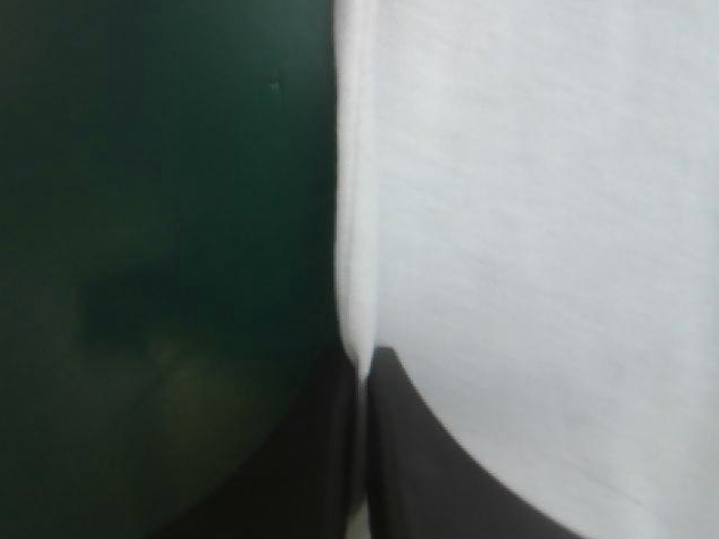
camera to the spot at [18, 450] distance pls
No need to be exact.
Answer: Around 5 inches.
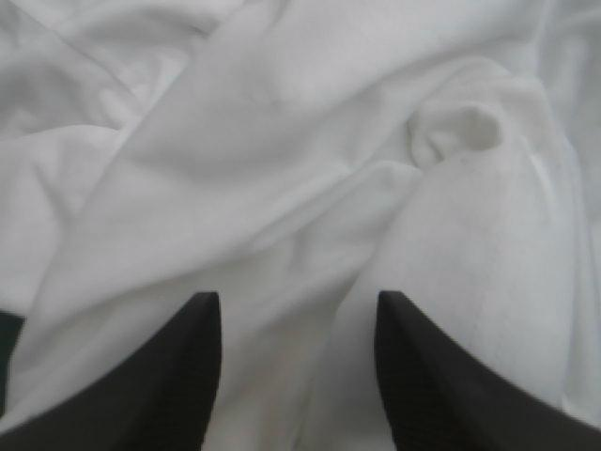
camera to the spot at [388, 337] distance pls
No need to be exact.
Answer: Around 4 inches.
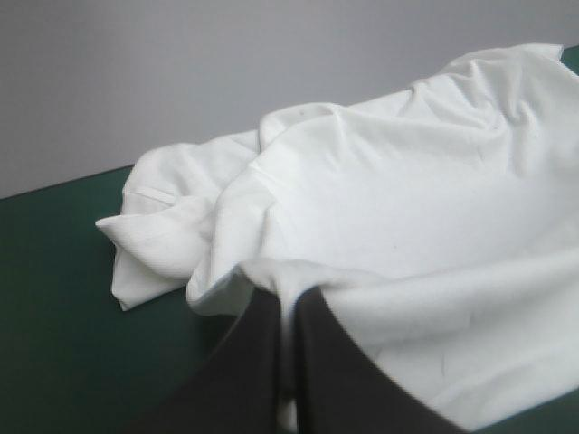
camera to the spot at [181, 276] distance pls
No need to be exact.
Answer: Around 14 inches.
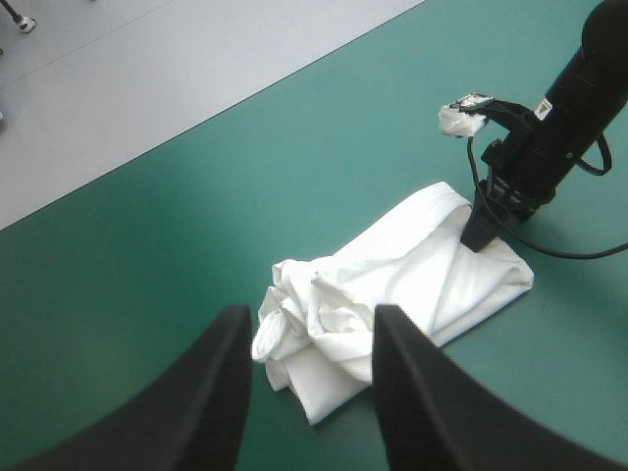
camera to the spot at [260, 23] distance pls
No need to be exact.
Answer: Around 77 inches.
